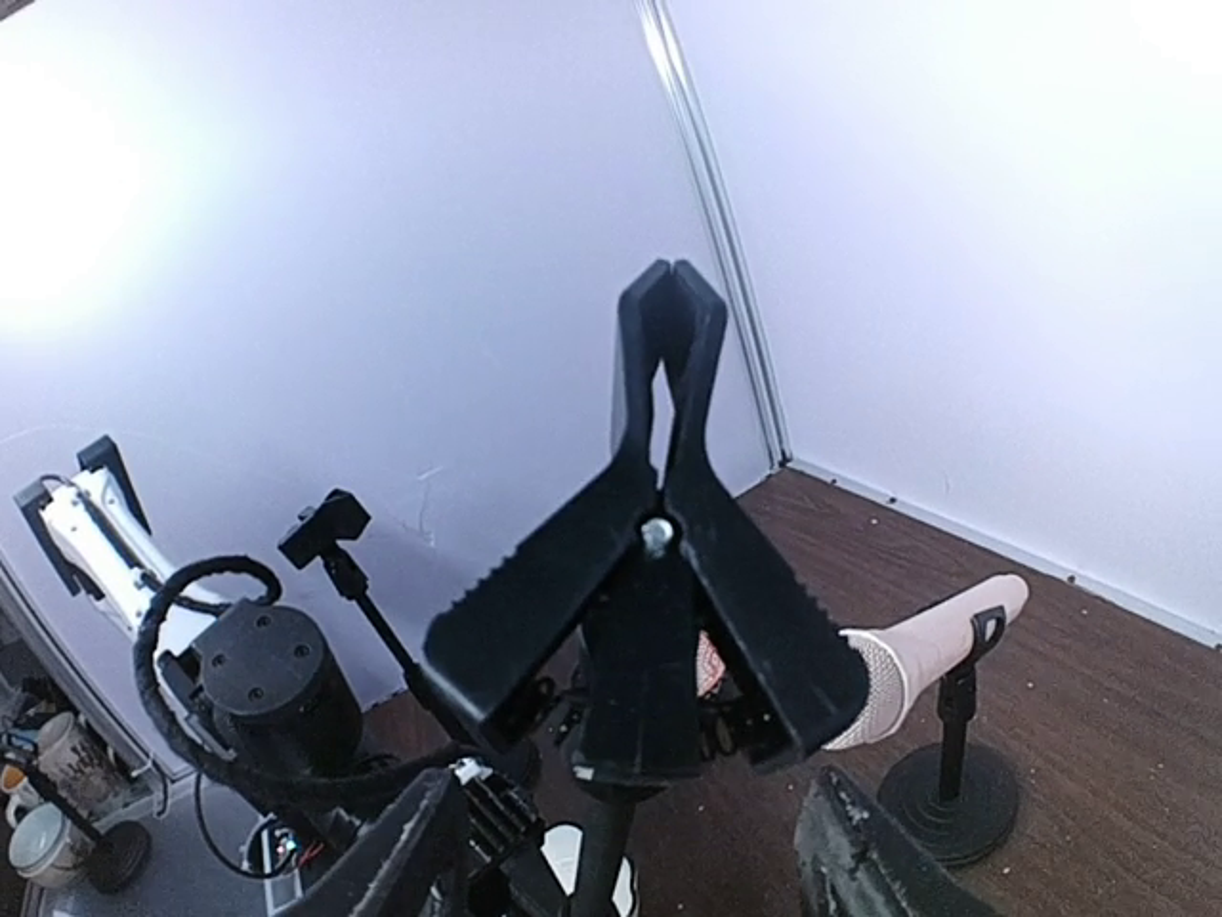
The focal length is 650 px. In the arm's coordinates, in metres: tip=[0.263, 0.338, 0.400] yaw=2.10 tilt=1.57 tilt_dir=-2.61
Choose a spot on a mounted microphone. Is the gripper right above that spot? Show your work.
Mounted microphone: at (909, 654)
Going straight down, the gripper lands at: (630, 800)
Gap right in the image ≈ 0.086 m
Gap up in the image ≈ 0.128 m
Image right, in the arm's axes = (cos(yaw), sin(yaw)) = (cos(2.10), sin(2.10)) = (-0.505, 0.863)
Image up, in the arm's axes = (-sin(yaw), cos(yaw)) = (-0.863, -0.505)
Move = gap right · image right + gap up · image up = 0.086 · (-0.505, 0.863) + 0.128 · (-0.863, -0.505) = (-0.154, 0.010) m
Target = tip + move = (0.263, 0.338) + (-0.154, 0.010) = (0.109, 0.348) m
Distance to move = √((-0.154)² + 0.010²) = 0.154 m
Lined up (within 0.02 m)? 0.154 ≥ 0.02, so no
